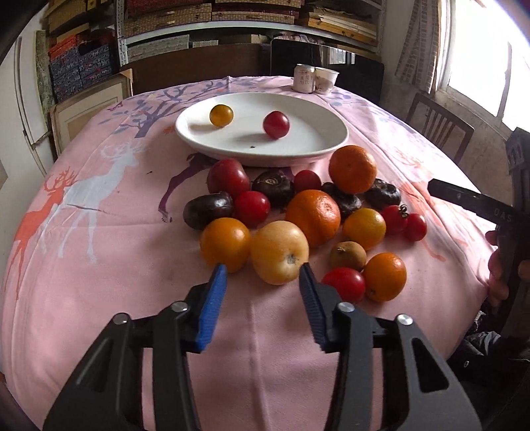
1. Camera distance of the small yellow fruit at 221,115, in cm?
28.1 cm
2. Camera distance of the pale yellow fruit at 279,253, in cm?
12.6 cm
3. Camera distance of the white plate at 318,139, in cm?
28.8 cm
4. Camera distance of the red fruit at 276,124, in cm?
25.9 cm
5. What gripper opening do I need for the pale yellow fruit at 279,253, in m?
0.040 m
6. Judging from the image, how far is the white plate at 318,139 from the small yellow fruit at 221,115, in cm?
15.3 cm
